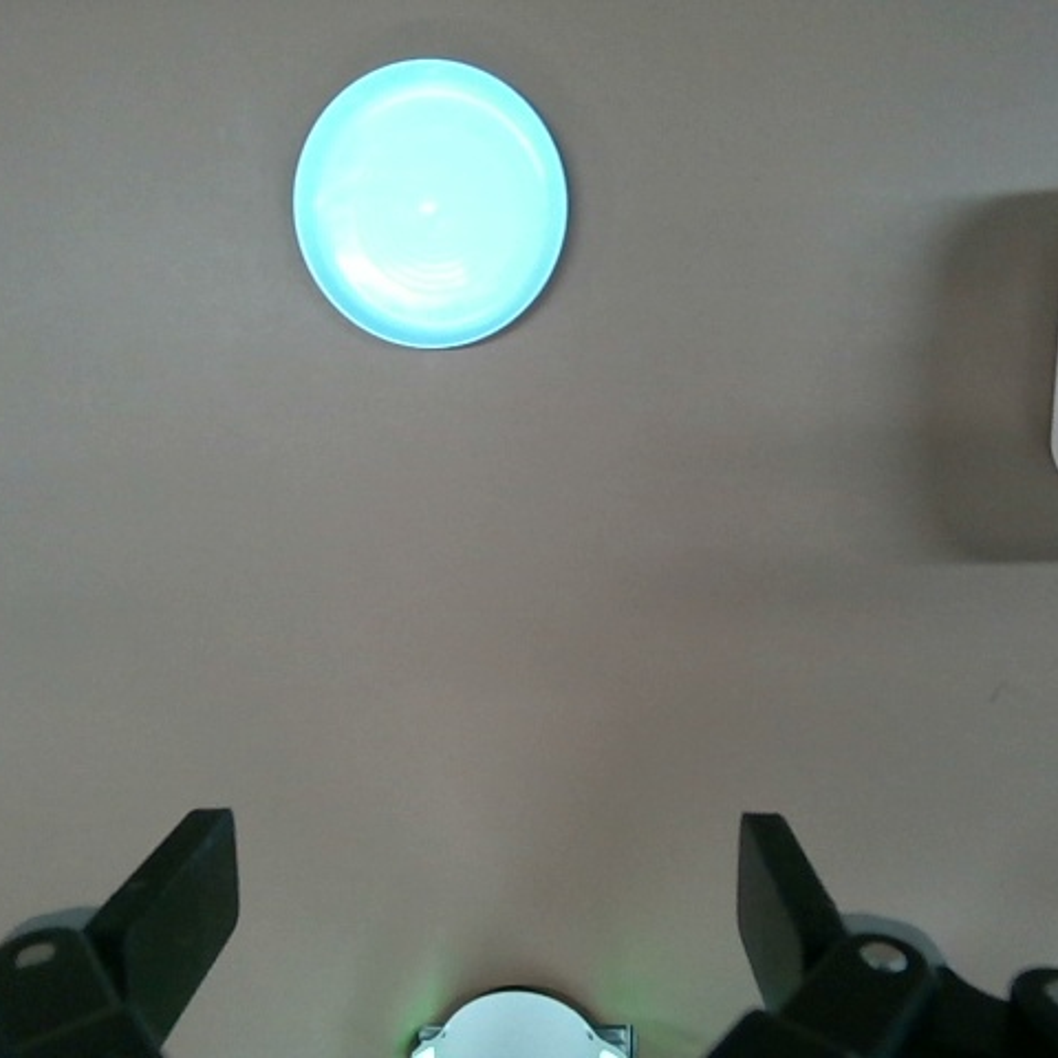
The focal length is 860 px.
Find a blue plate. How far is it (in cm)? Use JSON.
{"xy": [428, 186], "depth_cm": 58.4}
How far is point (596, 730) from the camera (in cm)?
67.2
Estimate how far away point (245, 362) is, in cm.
62.1
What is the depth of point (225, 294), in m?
0.611
